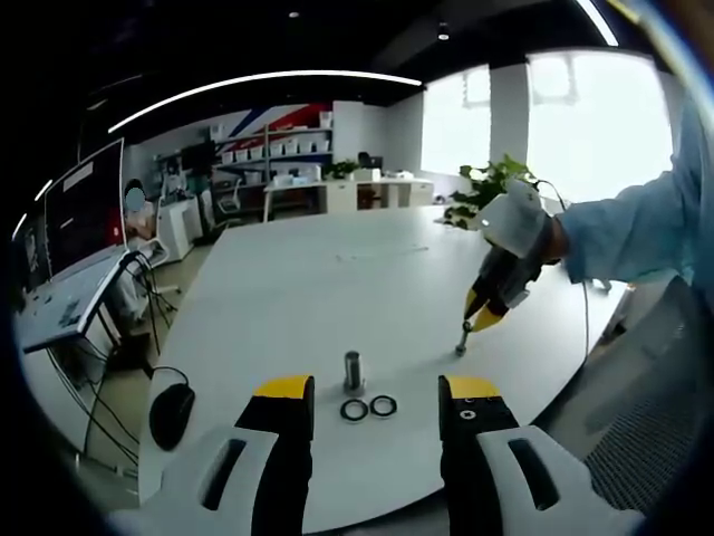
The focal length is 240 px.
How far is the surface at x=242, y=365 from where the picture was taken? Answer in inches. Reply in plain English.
Seen from the camera, the surface at x=242, y=365 lies at a depth of 12.4 in.
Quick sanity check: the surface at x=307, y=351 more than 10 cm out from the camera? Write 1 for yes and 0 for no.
1
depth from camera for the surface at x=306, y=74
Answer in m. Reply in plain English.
Measured from the camera, the surface at x=306, y=74 is 3.079 m away.
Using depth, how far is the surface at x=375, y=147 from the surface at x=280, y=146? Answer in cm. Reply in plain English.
Between the surface at x=375, y=147 and the surface at x=280, y=146, the distance is 218.1 cm.
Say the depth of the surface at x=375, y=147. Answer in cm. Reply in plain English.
The surface at x=375, y=147 sits 501.1 cm from the camera.
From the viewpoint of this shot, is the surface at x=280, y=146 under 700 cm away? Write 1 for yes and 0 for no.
1
